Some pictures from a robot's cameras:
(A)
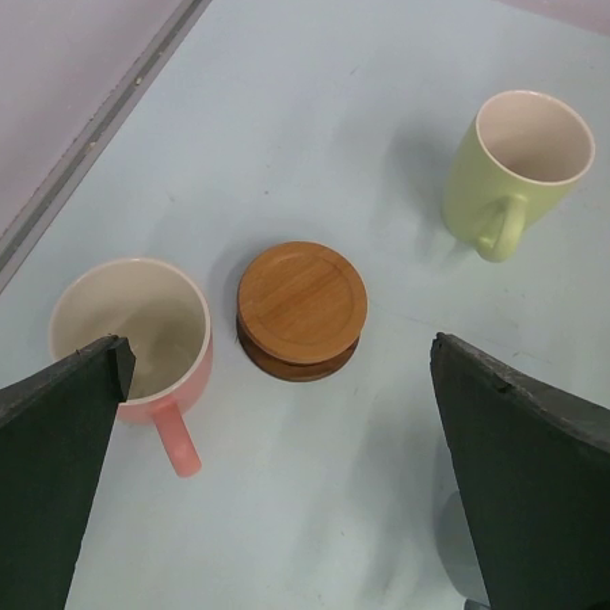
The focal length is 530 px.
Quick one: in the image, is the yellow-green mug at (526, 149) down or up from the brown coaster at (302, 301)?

up

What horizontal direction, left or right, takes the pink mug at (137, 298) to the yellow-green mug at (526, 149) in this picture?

right

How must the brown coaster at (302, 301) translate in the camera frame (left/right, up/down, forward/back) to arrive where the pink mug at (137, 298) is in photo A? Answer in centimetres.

left 10.0 centimetres; up 0.3 centimetres; back 5.0 centimetres

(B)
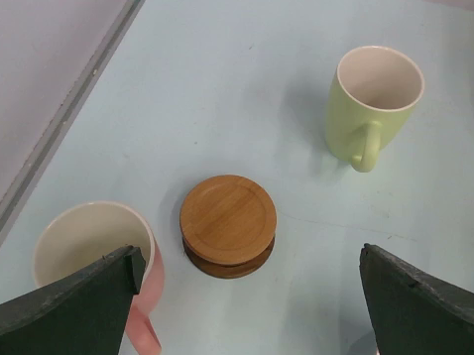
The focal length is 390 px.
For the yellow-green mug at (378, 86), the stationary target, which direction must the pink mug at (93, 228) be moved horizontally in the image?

right

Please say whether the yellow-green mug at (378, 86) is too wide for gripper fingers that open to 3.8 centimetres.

yes

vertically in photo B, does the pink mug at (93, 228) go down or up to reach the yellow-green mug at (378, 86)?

up

